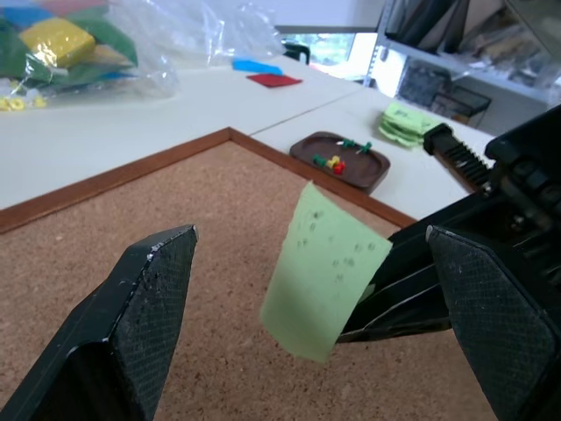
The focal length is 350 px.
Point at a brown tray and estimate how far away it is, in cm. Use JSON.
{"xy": [365, 171], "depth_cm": 32.0}
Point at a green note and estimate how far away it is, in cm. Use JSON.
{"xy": [331, 254], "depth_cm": 10.5}
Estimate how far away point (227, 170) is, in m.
0.293
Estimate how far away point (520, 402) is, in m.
0.063
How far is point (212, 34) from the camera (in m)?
0.514
